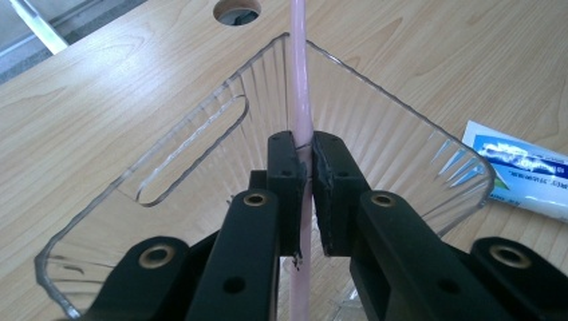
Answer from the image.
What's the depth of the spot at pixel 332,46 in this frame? 268 mm, roughly.
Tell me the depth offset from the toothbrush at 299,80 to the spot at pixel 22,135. 131 mm, approximately.
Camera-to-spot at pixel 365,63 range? It's about 258 mm away.
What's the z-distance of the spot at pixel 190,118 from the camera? The spot at pixel 190,118 sits about 233 mm away.
